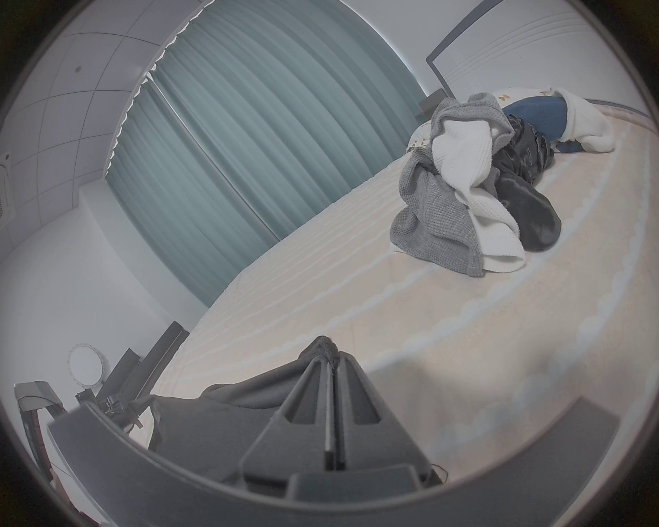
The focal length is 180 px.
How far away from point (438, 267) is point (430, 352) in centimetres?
9.9

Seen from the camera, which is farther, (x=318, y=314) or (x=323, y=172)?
(x=323, y=172)

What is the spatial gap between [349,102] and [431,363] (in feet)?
5.444

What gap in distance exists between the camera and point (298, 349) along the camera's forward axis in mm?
230

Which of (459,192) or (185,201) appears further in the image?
(185,201)

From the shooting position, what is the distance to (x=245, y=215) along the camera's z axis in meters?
1.559

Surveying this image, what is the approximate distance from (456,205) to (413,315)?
12.1 centimetres

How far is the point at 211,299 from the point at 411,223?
2.637 m

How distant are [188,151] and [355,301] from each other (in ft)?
6.698

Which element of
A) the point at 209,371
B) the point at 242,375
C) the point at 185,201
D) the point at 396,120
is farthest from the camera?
the point at 185,201

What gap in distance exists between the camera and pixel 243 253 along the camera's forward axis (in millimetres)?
1747

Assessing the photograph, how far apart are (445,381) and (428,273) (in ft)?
0.386

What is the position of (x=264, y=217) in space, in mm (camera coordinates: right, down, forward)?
(-591, -424, 1550)

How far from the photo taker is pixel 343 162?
130.3 cm

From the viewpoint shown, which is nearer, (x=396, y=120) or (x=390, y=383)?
(x=390, y=383)

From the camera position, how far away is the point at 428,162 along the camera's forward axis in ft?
0.683

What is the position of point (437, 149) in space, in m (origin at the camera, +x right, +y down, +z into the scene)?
(0.125, -0.131, 0.164)

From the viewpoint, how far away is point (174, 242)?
1721 mm

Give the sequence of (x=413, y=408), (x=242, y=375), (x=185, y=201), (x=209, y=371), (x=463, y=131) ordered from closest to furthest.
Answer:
1. (x=413, y=408)
2. (x=463, y=131)
3. (x=242, y=375)
4. (x=209, y=371)
5. (x=185, y=201)

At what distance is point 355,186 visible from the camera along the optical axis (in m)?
1.370

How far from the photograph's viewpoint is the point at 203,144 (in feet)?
4.032

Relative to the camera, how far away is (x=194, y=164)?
131.7 centimetres

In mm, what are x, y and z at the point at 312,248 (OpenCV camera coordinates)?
(-57, -50, 589)
